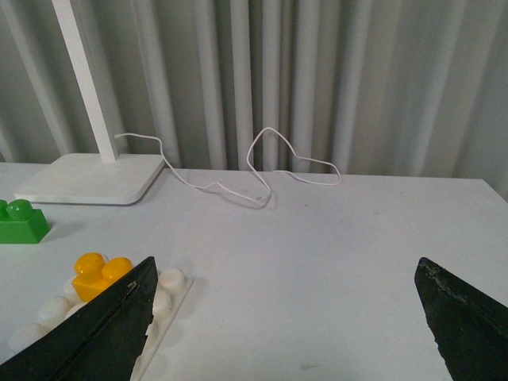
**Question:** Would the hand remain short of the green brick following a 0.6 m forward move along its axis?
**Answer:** no

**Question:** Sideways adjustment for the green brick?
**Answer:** 0.305 m to the left

